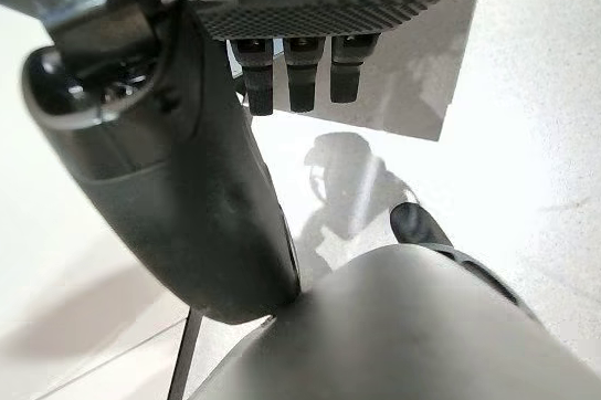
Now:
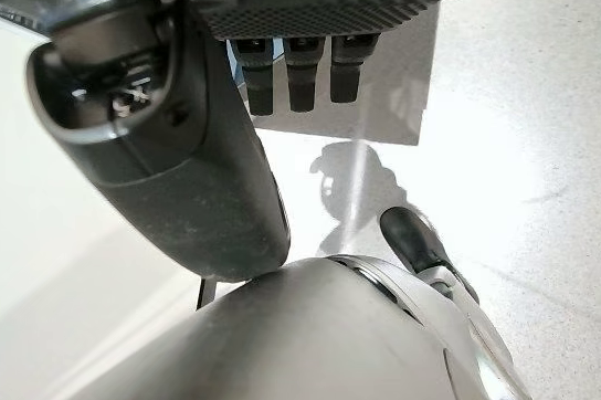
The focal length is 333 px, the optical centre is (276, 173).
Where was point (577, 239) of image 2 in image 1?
[592, 252]
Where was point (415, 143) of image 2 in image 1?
[435, 138]
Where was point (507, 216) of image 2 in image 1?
[523, 222]
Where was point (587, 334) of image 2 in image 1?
[589, 347]
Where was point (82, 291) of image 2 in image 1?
[85, 262]
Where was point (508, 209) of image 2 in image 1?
[525, 215]
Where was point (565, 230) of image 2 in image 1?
[581, 241]
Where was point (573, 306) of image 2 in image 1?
[580, 318]
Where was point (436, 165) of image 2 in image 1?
[456, 163]
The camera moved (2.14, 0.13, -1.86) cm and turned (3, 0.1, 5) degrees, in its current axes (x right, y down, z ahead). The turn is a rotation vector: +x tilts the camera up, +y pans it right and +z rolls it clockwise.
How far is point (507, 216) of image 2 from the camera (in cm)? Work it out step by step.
Match in image 1: (523, 222)
Lens distortion: small
Without the rotation = (523, 222) rotated by (-3, -0.1, -5) degrees = (528, 218)
Parallax in x = 528 − 507 = 21 px
Pixels from centre = 528 − 276 = 252 px
Depth = (focal length × move right − pixels from centre × move ahead) ÷ parallax = (333 × 2.14 − 252 × (-1.86)) ÷ 21 = (712.62 − (-468.72)) ÷ 21 = 1181.34 ÷ 21 = 56.3 cm
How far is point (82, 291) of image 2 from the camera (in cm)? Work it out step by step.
Match in image 1: (85, 262)
Lens distortion: small
Without the rotation = (85, 262) rotated by (-3, -0.1, -5) degrees = (90, 298)
Parallax in x = 90 − 82 = 8 px, too small to triangulate
Estimated depth ≈ 41.4 cm
